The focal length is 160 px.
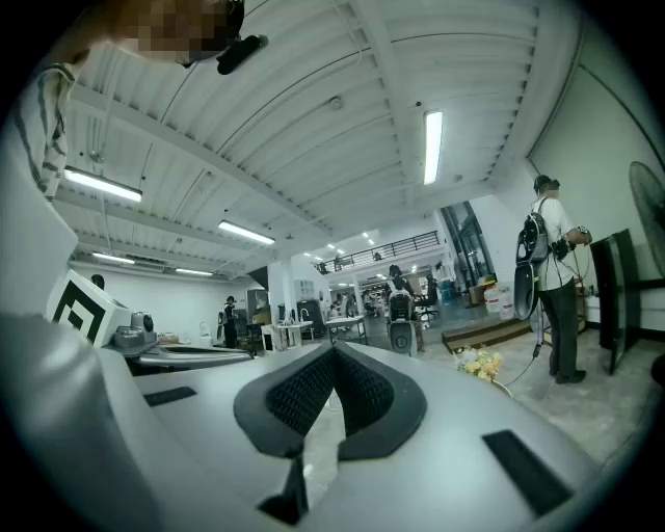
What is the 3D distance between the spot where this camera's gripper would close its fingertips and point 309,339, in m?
4.153

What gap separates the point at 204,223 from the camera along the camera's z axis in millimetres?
2434

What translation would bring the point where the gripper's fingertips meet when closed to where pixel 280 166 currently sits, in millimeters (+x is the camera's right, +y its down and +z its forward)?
(-682, -1281, 1644)

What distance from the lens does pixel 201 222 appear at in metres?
2.372

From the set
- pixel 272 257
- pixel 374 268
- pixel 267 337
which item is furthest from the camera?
pixel 374 268

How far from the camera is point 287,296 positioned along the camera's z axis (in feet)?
13.098

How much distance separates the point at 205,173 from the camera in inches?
57.71

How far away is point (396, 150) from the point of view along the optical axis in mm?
1730

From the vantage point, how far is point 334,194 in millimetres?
2519

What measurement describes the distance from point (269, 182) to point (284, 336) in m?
3.579

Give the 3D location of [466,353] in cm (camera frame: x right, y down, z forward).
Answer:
(71.7, 49.3, 63.1)

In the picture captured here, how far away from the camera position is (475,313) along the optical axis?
8.705 feet

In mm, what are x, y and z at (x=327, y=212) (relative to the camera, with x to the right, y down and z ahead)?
(-127, -1006, 3009)

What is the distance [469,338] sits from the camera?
6.418 feet

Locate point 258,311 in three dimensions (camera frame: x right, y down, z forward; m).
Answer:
(-2.368, 1.495, 4.490)

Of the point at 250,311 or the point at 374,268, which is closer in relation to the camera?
the point at 250,311

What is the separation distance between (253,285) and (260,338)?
2499 millimetres

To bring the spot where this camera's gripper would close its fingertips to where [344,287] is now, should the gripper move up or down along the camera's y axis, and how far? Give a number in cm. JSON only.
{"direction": "down", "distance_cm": 87.8}

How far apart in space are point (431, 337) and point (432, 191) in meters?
2.863

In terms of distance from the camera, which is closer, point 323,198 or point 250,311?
point 323,198

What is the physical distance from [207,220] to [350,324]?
337.3 centimetres

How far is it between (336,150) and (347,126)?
1.104 ft

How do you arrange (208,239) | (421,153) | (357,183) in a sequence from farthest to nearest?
1. (208,239)
2. (357,183)
3. (421,153)

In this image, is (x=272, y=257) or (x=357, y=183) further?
(x=272, y=257)

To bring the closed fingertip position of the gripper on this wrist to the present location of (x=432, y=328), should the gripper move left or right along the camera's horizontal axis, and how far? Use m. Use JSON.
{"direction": "right", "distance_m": 1.894}

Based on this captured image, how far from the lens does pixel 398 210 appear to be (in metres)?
3.099

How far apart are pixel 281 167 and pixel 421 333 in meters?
3.392
